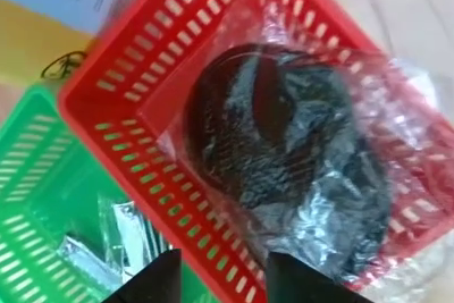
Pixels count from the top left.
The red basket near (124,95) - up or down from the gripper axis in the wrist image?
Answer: up
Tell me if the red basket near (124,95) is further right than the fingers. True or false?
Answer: false
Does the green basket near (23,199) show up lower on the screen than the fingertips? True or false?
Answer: false
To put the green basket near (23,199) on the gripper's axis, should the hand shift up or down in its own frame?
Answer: down
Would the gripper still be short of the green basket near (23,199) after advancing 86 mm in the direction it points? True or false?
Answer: true
